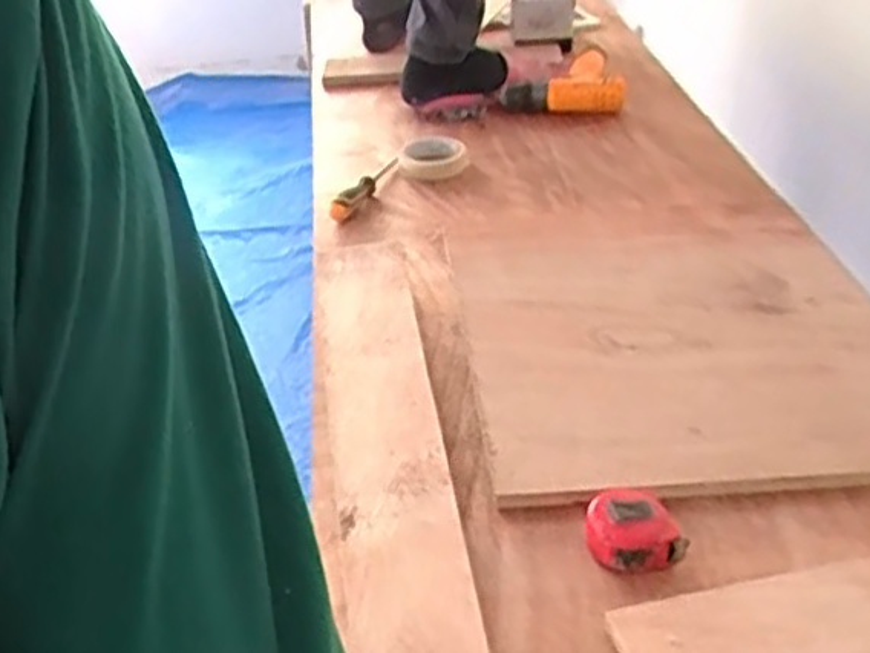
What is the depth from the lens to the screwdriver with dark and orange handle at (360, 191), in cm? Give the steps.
Edge pixels: (333, 219), (397, 156)
True span parallel to the image plane: about 12.4 cm
Apparent span = sqrt((397 - 333)^2 + (219 - 156)^2) = 90 px
Focal length: about 990 px
Distance from the camera = focal length * true span / apparent span = 990 * 12.4 / 90 = 136.4 cm
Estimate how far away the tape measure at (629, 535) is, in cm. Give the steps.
Edge pixels: (584, 540), (688, 540)
True span parallel to the image plane: about 8.2 cm
Apparent span = 688 - 584 = 104 px
Distance from the camera = focal length * true span / apparent span = 990 * 8.2 / 104 = 78.1 cm
